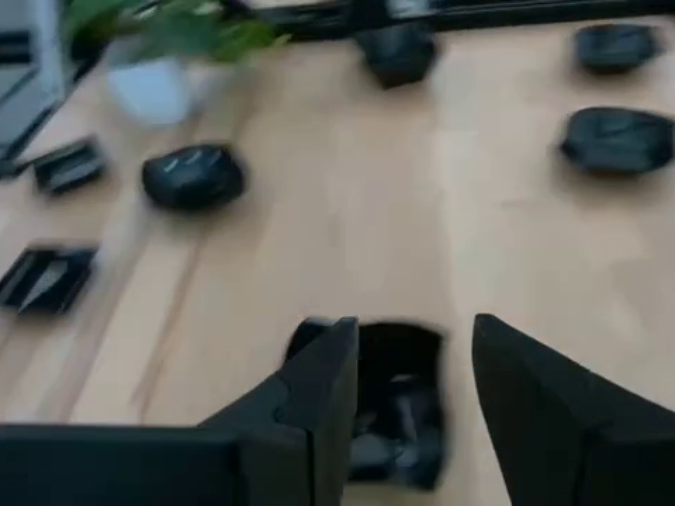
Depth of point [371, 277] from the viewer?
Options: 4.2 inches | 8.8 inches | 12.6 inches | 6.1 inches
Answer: 12.6 inches
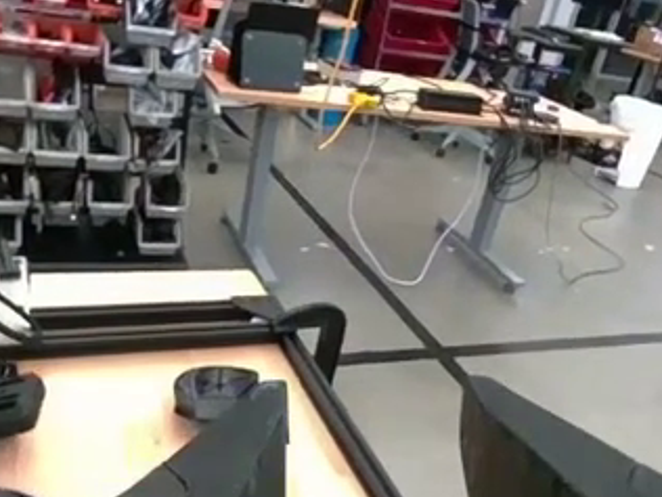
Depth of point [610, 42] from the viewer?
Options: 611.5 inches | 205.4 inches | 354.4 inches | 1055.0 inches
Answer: 205.4 inches
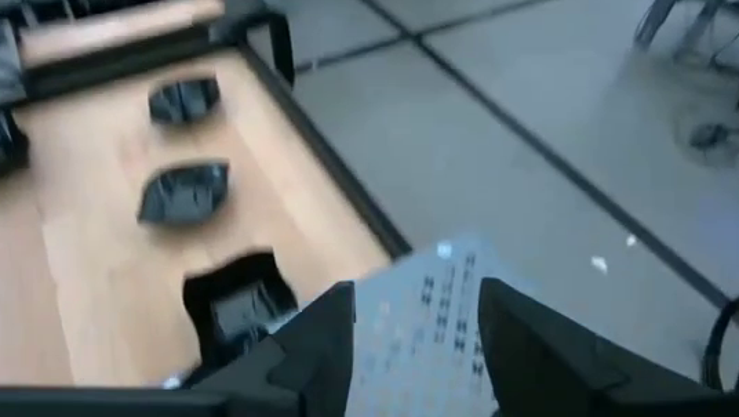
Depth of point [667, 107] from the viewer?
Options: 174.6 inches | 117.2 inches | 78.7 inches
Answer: 78.7 inches
